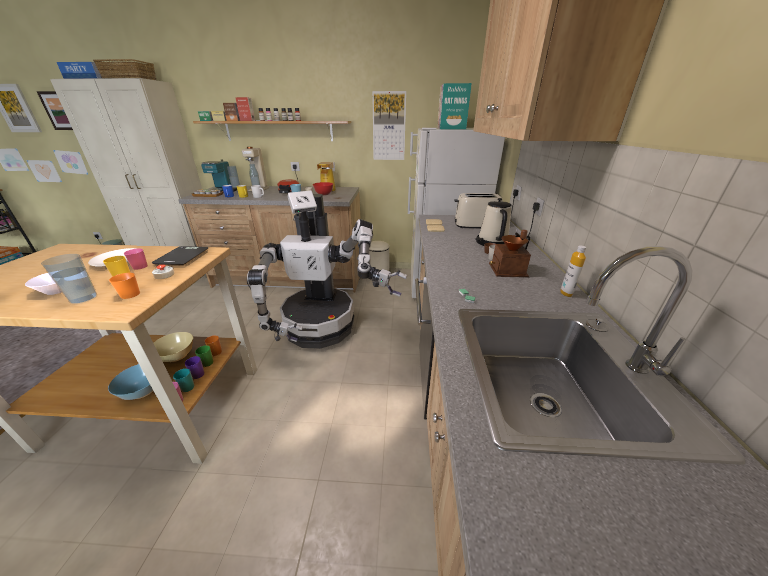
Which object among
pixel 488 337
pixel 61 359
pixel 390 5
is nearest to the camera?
pixel 488 337

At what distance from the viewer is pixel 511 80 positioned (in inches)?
47.39

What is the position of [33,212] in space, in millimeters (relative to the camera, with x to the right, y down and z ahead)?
(-4017, -865, 3421)

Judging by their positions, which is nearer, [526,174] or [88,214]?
[526,174]

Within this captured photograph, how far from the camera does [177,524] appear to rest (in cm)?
128.5

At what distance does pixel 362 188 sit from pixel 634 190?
2.442m

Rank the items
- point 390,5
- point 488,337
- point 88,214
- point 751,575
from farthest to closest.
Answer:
point 88,214 > point 390,5 > point 488,337 > point 751,575

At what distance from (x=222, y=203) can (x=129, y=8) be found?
173.2 cm

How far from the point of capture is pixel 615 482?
57.5 cm

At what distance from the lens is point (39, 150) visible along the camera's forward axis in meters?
3.075

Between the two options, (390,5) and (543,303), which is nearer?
(543,303)

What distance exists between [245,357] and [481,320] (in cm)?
157.3

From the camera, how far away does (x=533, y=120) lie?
40.61 inches

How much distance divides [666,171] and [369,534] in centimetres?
167.0

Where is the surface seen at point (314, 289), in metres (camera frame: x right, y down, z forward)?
(-0.547, 0.012, 2.350)

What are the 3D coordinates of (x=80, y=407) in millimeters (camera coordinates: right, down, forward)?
(-1473, 580, 1449)

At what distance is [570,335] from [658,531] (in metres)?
0.630

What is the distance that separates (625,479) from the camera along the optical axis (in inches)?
22.83

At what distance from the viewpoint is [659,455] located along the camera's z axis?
0.617 meters

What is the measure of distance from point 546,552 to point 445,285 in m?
0.887

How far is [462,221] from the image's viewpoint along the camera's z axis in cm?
187.6

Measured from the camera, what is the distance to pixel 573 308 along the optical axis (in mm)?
1102

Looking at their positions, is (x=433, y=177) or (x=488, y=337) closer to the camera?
(x=488, y=337)
